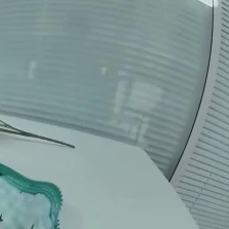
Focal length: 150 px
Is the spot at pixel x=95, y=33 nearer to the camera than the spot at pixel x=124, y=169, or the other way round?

The spot at pixel x=124, y=169

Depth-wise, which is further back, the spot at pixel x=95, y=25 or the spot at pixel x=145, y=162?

The spot at pixel x=95, y=25

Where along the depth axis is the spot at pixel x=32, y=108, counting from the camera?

48 cm

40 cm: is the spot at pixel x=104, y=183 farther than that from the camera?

Nope

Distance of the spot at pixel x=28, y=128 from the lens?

36 cm

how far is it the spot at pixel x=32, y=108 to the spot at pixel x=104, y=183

38 cm

